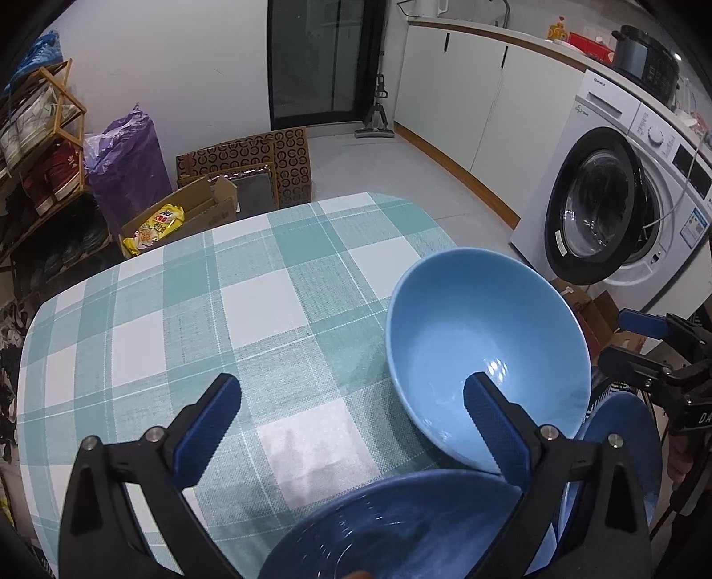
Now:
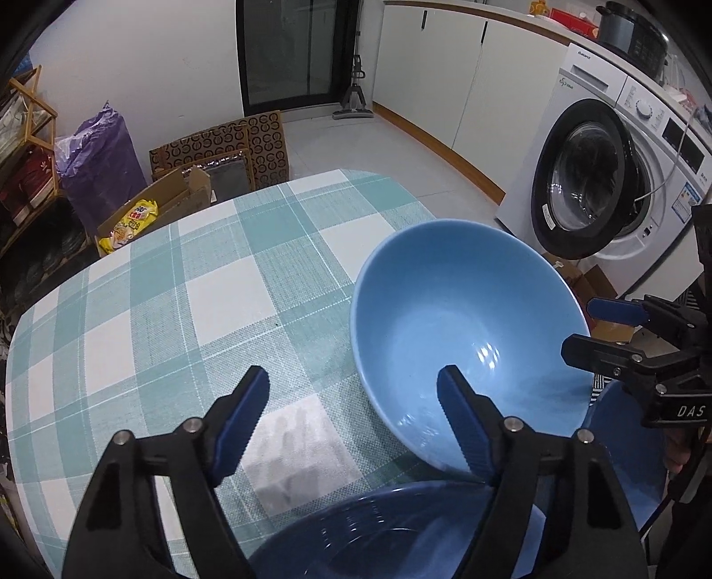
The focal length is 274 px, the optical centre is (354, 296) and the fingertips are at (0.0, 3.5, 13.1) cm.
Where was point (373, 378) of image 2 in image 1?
[403, 384]
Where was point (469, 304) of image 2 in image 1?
[483, 323]
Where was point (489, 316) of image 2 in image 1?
[501, 336]
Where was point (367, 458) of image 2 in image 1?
[385, 458]
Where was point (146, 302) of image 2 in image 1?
[179, 304]
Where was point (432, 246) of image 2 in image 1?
[455, 271]
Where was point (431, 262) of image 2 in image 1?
[453, 285]
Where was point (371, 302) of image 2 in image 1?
[401, 317]
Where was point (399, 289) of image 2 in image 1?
[424, 308]
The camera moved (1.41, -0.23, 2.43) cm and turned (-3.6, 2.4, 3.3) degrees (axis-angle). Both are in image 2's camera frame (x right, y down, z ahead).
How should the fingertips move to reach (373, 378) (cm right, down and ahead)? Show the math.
In image 1: (403, 384)
Lens distortion: too large to triangulate
Depth by eye ≈ 14.6 cm
Right of the camera ≈ 1.1 cm
Down from the camera ≈ 4.5 cm
Offset = (right, down, depth) − fingertips = (1.1, 4.5, 14.6) − (0.0, 3.5, 13.1) = (1.1, 1.0, 1.5) cm
Between the fingers? maybe
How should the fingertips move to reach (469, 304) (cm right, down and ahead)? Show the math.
In image 1: (483, 323)
Lens distortion: small
Corrected for the turn = (483, 323) rotated by (3.6, -2.4, -3.3) degrees = (470, 298)
Parallax in y = 298 − 304 = -6 px, too small to triangulate
Depth by eye ≈ 22.0 cm
Right of the camera ≈ 9.9 cm
Down from the camera ≈ 0.7 cm
Offset = (right, down, depth) − fingertips = (9.9, 0.7, 22.0) − (0.0, 3.5, 13.1) = (9.9, -2.8, 8.9) cm
Between the fingers? no
